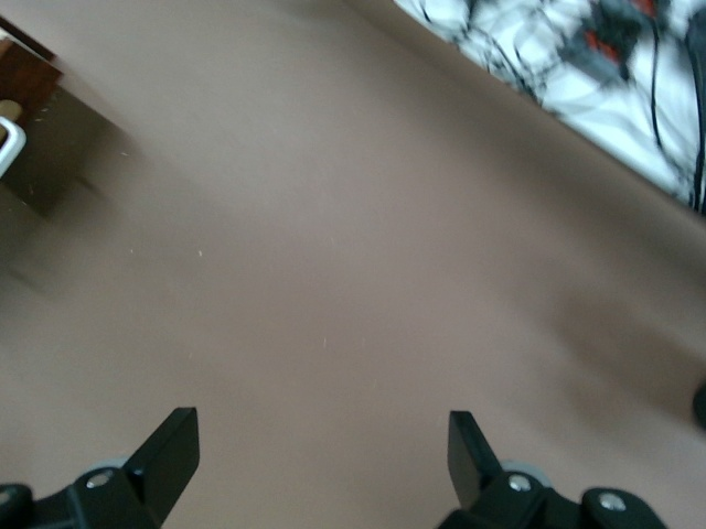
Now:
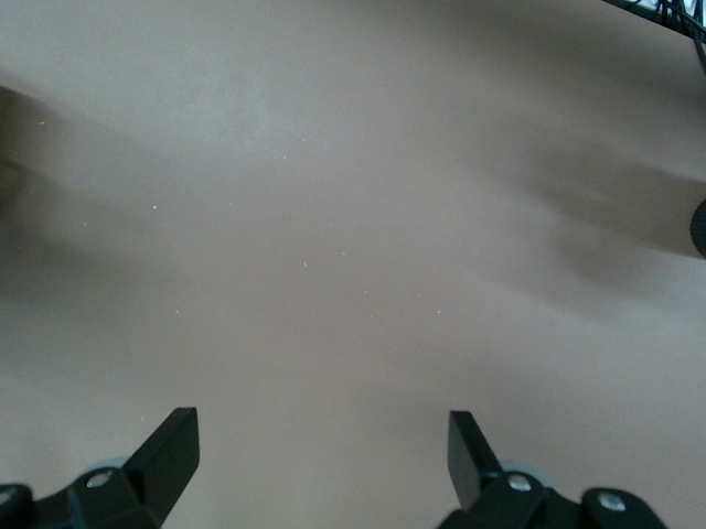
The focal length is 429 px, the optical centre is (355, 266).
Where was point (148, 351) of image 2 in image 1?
[151, 385]
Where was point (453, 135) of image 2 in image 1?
[491, 260]
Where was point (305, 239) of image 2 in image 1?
[330, 319]
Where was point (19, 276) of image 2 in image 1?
[54, 282]
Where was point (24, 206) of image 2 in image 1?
[82, 221]
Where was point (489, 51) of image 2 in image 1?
[538, 196]
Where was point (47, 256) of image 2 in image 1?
[87, 271]
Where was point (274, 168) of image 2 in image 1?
[320, 247]
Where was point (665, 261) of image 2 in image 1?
[665, 428]
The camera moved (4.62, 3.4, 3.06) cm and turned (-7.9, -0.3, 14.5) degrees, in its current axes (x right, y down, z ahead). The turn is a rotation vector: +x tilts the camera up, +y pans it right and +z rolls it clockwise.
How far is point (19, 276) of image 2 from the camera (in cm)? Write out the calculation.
Match in image 1: (54, 282)
Lens distortion: small
Corrected for the turn = (54, 282) rotated by (7.9, 0.3, -14.5) degrees = (66, 297)
Parallax in x = 66 - 19 = 47 px
Pixels from centre = 66 - 355 = -289 px
Depth = (focal length * move right - pixels from centre * move ahead) / parallax = (429 * 4.62 - (-289) * 3.06) / 47 = (1981.98 - (-884.34)) / 47 = 2866.32 / 47 = 61.0 cm
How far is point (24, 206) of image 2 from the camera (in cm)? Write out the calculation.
Match in image 1: (82, 221)
Lens distortion: small
Corrected for the turn = (82, 221) rotated by (7.9, 0.3, -14.5) degrees = (72, 232)
Parallax in x = 72 - 24 = 48 px
Pixels from centre = 72 - 355 = -283 px
Depth = (focal length * move right - pixels from centre * move ahead) / parallax = (429 * 4.62 - (-283) * 3.06) / 48 = (1981.98 - (-865.98)) / 48 = 2847.96 / 48 = 59.3 cm
